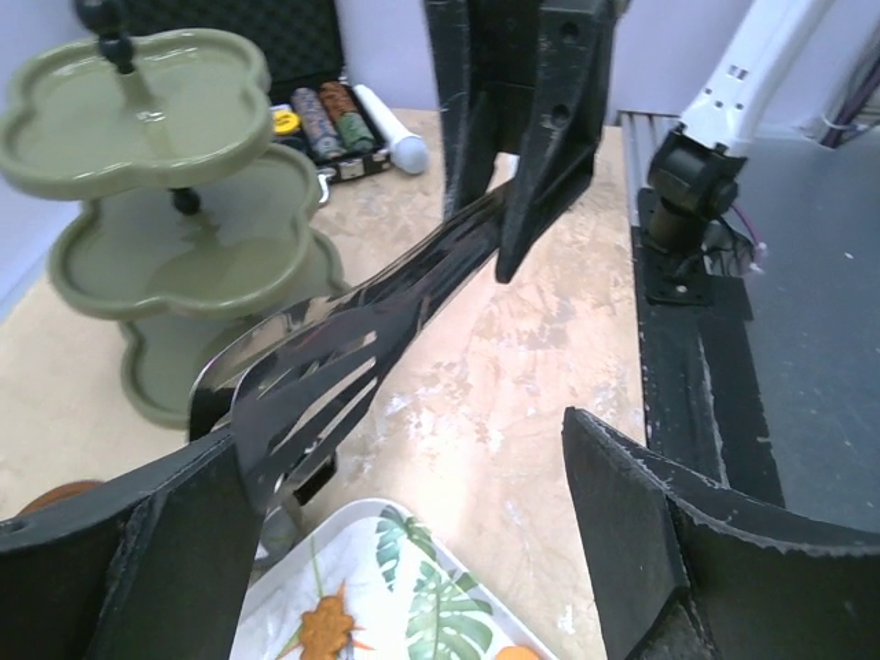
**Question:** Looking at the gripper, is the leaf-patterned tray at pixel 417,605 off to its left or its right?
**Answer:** left

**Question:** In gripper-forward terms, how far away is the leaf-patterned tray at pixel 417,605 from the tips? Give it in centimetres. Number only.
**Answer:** 3.7

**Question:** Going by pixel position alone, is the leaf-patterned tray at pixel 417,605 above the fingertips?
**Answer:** no

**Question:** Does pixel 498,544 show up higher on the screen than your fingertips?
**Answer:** no

